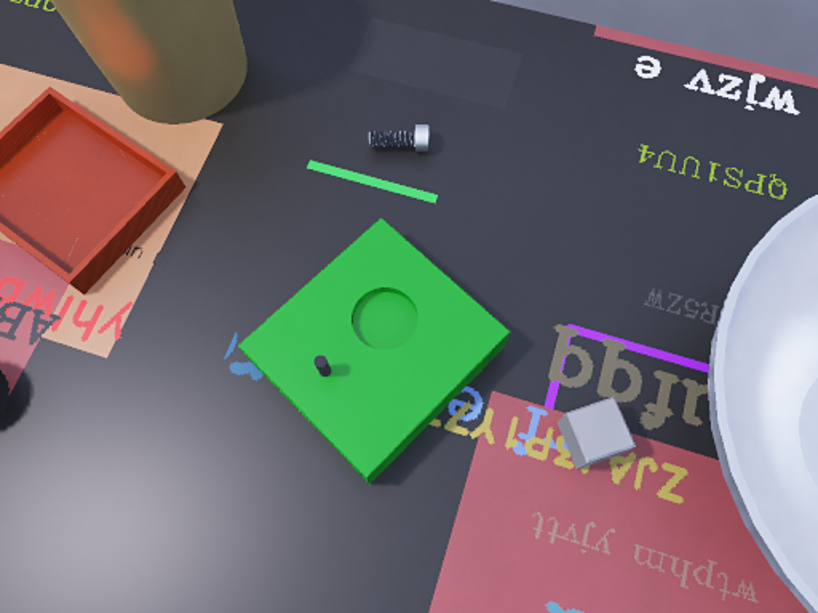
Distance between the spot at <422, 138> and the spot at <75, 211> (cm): 16.2
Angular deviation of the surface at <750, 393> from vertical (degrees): 53
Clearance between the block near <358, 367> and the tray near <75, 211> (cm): 7.9
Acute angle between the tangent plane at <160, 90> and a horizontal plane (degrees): 87
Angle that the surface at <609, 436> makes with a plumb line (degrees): 90
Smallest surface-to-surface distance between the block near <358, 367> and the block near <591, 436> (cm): 3.6
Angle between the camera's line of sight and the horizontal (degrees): 69
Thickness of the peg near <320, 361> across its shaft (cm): 0.5
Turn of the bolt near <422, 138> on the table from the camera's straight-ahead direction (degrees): 88
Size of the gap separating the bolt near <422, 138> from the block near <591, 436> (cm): 13.6
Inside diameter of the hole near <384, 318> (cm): 2.7
